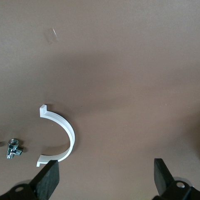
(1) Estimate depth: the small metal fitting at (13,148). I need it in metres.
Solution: Roughly 0.442 m.
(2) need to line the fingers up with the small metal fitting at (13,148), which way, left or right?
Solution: My answer: left.
